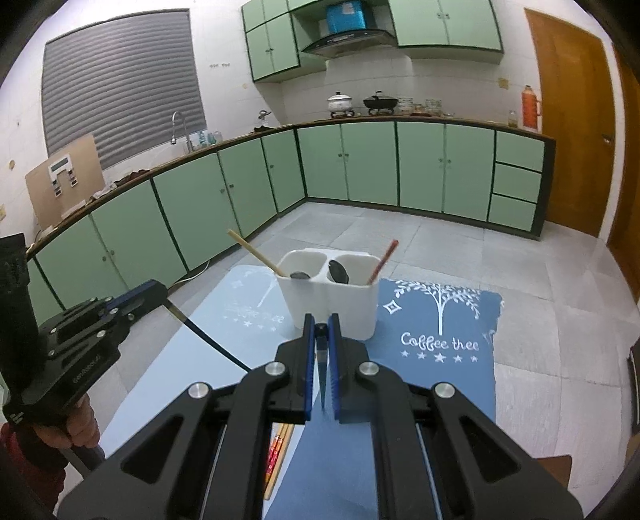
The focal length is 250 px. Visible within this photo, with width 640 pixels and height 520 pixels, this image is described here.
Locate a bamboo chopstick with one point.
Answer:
[256, 254]

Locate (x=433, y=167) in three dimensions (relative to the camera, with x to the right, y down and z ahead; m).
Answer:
(0.820, -0.683, 1.561)

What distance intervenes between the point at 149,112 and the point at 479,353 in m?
2.34

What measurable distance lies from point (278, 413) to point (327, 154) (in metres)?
2.17

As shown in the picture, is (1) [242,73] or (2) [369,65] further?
(1) [242,73]

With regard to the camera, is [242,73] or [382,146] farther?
[242,73]

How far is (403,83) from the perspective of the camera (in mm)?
1697

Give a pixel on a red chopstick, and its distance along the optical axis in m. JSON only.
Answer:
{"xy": [384, 260], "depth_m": 0.248}

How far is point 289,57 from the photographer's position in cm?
167.2

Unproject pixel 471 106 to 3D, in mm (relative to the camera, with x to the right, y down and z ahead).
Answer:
(1281, -1322, 1485)

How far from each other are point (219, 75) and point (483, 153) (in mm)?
2366

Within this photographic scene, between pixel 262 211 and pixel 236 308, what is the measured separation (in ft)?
5.11

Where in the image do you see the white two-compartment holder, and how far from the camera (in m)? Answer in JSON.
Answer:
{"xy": [332, 304], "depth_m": 0.349}

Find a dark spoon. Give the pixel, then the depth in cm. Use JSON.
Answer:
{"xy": [339, 273], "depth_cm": 34.8}

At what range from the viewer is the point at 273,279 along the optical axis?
543 millimetres

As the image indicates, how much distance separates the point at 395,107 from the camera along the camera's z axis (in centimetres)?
173.2

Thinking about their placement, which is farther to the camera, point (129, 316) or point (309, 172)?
point (309, 172)

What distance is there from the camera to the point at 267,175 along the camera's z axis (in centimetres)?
189.2

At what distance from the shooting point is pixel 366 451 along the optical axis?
231mm

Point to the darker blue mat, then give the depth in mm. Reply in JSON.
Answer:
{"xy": [436, 360], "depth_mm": 321}

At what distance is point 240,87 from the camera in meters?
1.94

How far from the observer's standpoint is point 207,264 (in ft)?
5.40
